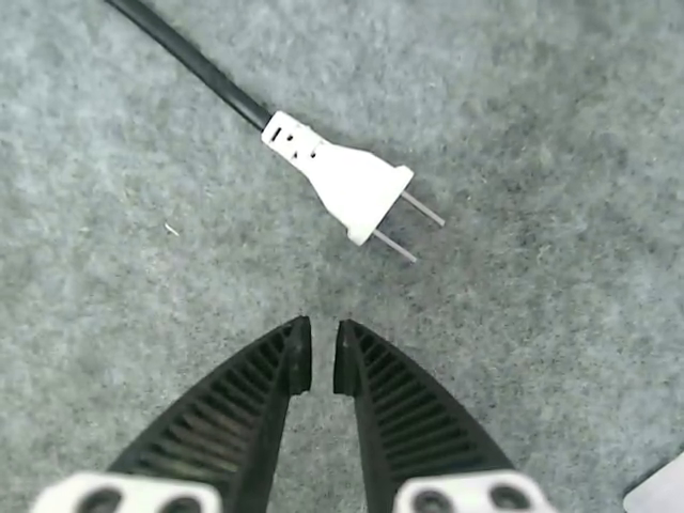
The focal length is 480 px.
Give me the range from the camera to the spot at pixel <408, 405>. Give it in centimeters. 9.9 cm
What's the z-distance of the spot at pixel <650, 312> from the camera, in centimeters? 14.9 cm
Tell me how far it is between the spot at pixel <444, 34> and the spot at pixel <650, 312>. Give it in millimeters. 104 mm
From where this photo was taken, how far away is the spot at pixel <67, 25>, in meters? 0.127 m
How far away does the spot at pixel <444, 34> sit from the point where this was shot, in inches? 5.3 in
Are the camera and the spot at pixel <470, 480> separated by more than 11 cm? nope
